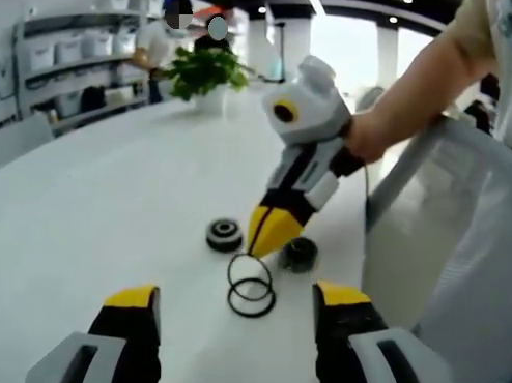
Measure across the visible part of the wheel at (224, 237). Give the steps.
Actual size ≈ 3.9 cm
Edges: (224, 218), (224, 252)
Apparent size = 252 - 218 = 34 px
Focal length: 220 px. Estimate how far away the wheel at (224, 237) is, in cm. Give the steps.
Distance = focal length * actual size / apparent size = 220 * 3.9 / 34 = 25.2 cm
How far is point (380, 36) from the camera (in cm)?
328.4
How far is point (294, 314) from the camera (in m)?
0.171
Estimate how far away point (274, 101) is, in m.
0.199
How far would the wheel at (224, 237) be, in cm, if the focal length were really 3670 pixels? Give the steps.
Distance = focal length * actual size / apparent size = 3670 * 3.9 / 34 = 421.0 cm
